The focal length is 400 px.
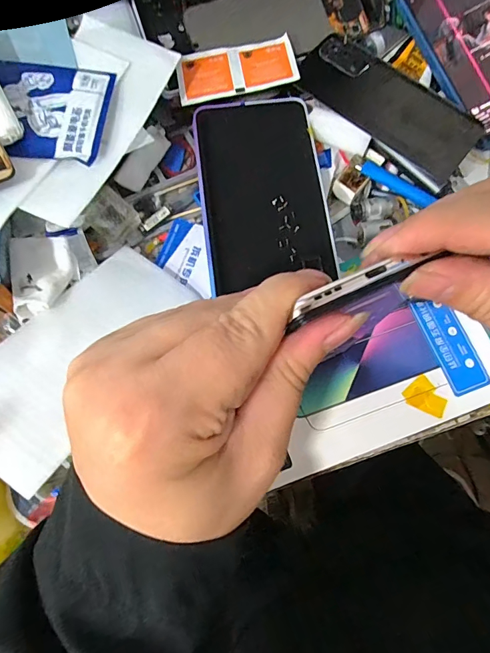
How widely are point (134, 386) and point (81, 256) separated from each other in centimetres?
22.9

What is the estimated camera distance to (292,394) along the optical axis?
0.467 ft

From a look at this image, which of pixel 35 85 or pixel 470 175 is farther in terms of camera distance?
pixel 470 175

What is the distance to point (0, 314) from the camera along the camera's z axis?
283mm

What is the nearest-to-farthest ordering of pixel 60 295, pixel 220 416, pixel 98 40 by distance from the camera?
pixel 220 416, pixel 60 295, pixel 98 40

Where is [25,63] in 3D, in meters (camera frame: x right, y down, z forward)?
(-0.168, -0.201, 0.304)

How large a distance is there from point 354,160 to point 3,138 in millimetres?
264

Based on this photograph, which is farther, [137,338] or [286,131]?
[286,131]

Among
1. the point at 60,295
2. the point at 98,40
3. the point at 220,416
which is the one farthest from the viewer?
the point at 98,40

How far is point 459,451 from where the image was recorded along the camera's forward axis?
98.3 centimetres

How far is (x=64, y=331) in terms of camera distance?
0.273 m

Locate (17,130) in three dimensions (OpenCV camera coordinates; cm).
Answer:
(-15.6, -13.4, 27.3)

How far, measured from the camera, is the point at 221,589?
145 millimetres

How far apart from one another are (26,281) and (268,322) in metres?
0.217

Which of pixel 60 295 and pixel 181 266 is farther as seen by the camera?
pixel 181 266

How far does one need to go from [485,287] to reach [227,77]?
29.5 cm

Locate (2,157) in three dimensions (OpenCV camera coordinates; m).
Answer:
(-0.158, -0.110, 0.260)

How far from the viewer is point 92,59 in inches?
12.17

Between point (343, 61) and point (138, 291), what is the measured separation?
262mm

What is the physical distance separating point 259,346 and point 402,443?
211 millimetres

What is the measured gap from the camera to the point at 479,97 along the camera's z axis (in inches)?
13.32

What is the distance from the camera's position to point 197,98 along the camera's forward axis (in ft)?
1.103

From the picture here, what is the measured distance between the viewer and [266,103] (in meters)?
0.335
